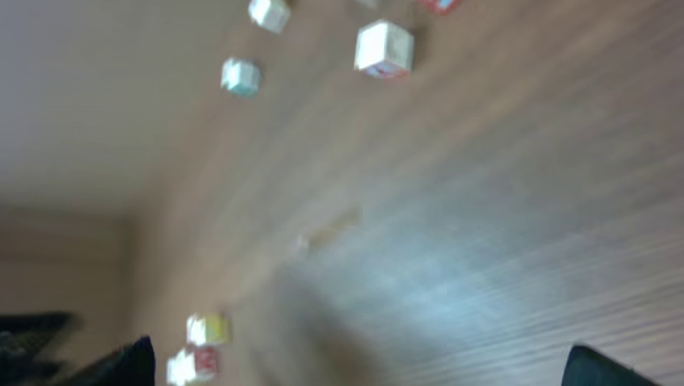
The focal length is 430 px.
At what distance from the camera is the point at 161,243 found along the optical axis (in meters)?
0.771

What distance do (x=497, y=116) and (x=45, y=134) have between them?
0.779 m

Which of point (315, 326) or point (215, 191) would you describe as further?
point (215, 191)

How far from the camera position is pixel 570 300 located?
0.216 metres

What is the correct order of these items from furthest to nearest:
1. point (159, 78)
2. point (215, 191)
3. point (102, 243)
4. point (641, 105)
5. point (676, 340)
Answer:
point (102, 243) > point (159, 78) > point (215, 191) > point (641, 105) > point (676, 340)

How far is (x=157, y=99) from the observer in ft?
2.385

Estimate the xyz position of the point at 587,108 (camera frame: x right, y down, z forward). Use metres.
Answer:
(0.133, -0.046, 0.225)

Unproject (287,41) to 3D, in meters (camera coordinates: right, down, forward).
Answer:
(-0.063, -0.177, 0.508)

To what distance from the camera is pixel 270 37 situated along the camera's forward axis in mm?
545

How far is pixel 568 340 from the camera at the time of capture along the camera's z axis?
0.213 metres

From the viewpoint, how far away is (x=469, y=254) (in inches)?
10.58

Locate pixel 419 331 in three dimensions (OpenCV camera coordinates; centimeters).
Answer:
(5.4, 9.6, 28.9)

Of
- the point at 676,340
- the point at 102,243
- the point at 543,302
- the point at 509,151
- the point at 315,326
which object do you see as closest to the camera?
the point at 676,340

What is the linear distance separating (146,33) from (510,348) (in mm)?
614

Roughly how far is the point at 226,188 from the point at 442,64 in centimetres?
36.6

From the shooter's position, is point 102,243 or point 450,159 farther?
point 102,243

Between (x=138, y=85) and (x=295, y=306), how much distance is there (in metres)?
0.485

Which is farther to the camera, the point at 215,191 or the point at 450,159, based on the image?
the point at 215,191

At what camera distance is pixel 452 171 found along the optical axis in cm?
29.0

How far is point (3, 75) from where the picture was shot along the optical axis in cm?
63.2

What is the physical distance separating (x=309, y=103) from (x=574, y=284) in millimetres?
313

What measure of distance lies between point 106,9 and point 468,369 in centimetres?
60.7

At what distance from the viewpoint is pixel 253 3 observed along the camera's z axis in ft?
1.690
